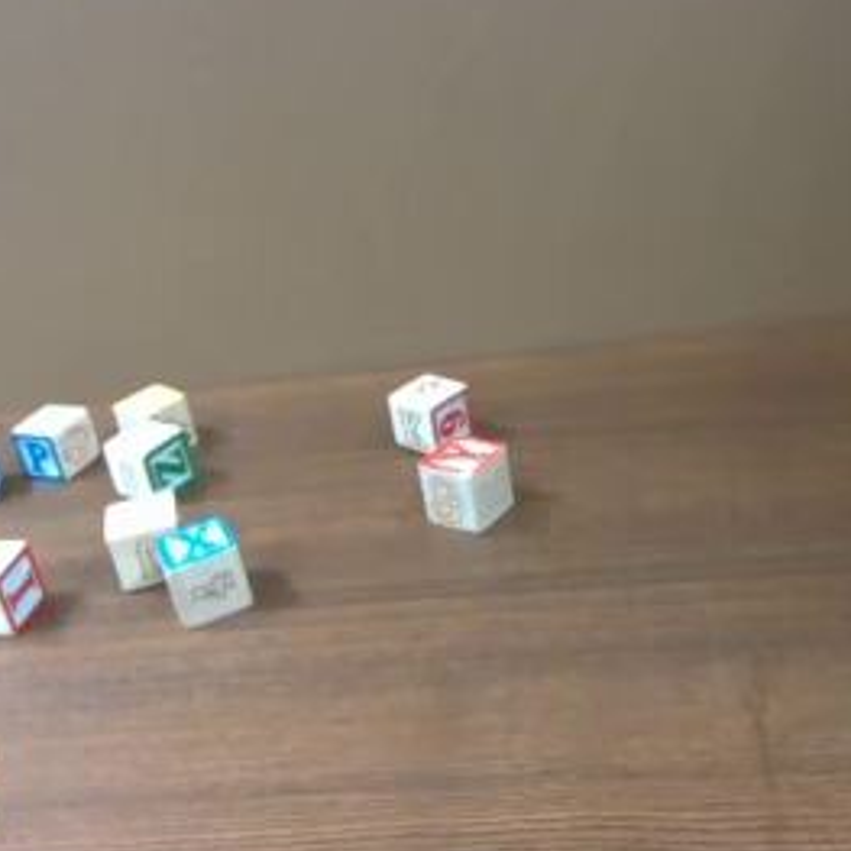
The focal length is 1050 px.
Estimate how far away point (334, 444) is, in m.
0.562
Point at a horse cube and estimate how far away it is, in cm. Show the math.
Pixel: (198, 548)
Endpoints: (189, 525), (219, 617)
Size in pixels = √((219 - 189)² + (617 - 525)²) = 97 px
True size ≈ 4.0 cm
Distance from the camera = focal length × true size / size in pixels = 1050 × 4.0 / 97 = 43.3 cm
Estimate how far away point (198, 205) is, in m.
0.602
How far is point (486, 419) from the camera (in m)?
0.566
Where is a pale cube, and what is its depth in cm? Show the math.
Pixel: (143, 516)
Endpoints: (134, 498), (156, 583)
Size in pixels = √((156 - 134)² + (583 - 498)²) = 88 px
True size ≈ 3.9 cm
Distance from the camera = focal length × true size / size in pixels = 1050 × 3.9 / 88 = 46.5 cm
